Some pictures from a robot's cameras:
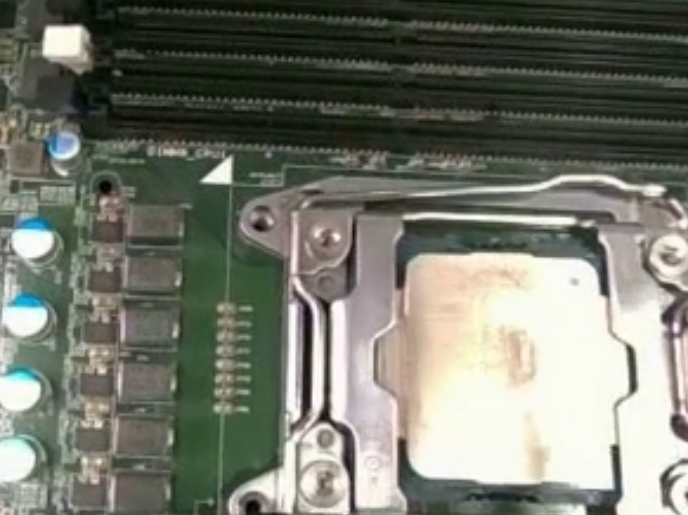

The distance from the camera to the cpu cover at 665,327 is 19.4 centimetres.
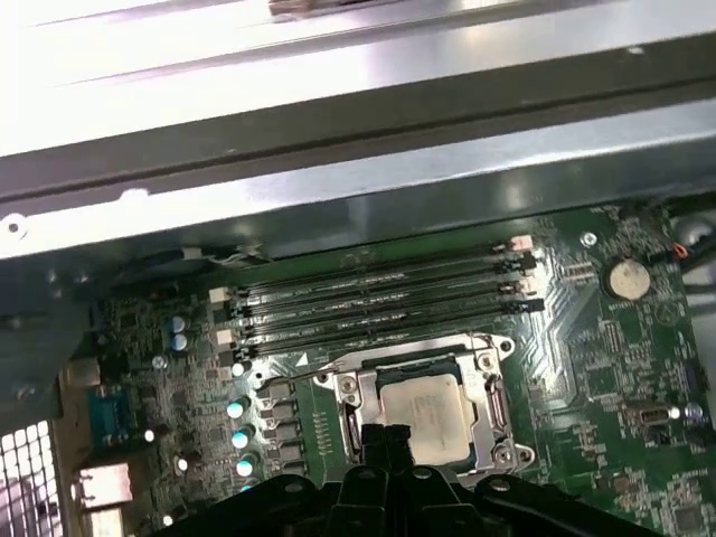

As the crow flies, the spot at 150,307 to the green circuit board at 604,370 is 23.5 centimetres.
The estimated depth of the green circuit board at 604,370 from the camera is 22.3 centimetres.
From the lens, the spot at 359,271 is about 22.6 centimetres away.
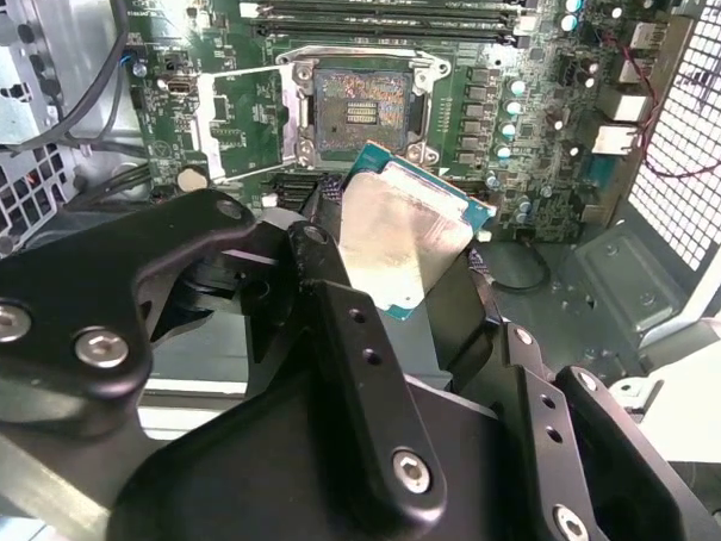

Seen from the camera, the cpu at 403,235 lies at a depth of 14.5 centimetres.
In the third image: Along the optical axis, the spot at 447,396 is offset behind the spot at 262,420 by 2.3 centimetres.
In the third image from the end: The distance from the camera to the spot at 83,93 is 17.5 centimetres.
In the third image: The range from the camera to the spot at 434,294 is 15.4 centimetres.
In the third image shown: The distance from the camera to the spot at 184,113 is 29.7 centimetres.
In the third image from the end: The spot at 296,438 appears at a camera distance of 17.9 centimetres.
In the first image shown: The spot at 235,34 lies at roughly 19.5 centimetres from the camera.
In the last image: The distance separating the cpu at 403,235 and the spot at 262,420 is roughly 8.8 centimetres.
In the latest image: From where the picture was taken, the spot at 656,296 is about 23.3 centimetres away.
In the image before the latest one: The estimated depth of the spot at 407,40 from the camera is 25.9 centimetres.
